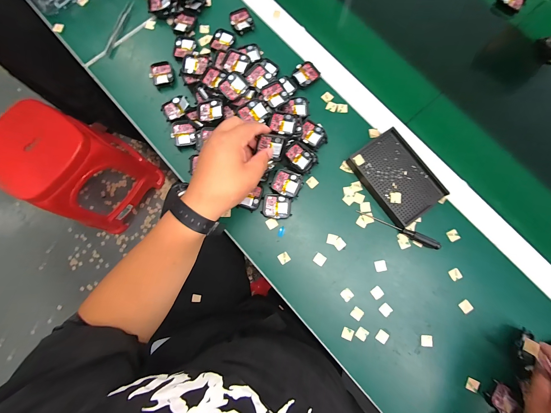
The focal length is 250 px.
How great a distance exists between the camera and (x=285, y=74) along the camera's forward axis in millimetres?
432

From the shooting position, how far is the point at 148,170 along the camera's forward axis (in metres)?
0.991

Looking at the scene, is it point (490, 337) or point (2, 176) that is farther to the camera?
point (2, 176)

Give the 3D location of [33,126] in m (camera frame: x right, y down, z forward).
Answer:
(-0.706, -0.233, 0.726)

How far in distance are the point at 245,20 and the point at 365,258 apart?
46.3 cm

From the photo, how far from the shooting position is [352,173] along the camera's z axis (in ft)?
1.336

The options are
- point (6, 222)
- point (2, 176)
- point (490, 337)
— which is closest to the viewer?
point (490, 337)

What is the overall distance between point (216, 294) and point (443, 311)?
1.271 ft

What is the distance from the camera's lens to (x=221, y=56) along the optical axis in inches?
16.19

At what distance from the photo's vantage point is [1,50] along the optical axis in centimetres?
66.3

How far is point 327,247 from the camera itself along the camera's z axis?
1.273 feet

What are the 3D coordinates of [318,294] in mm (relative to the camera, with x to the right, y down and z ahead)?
(65, 133, 378)

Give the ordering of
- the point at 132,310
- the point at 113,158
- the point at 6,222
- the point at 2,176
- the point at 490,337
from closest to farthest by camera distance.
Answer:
the point at 132,310
the point at 490,337
the point at 2,176
the point at 113,158
the point at 6,222

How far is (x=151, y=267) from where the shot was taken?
11.63 inches

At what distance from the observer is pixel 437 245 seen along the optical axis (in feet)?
1.222

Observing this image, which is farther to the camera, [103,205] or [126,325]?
[103,205]

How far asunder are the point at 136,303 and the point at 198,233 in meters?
0.110

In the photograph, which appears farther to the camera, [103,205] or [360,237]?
[103,205]

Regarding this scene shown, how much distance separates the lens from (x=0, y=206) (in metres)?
1.105

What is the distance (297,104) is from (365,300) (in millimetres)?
328

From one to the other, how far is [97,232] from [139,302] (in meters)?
1.015

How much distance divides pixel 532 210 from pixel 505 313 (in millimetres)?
432

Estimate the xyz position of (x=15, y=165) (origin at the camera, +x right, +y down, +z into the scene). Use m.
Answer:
(-0.739, -0.118, 0.706)
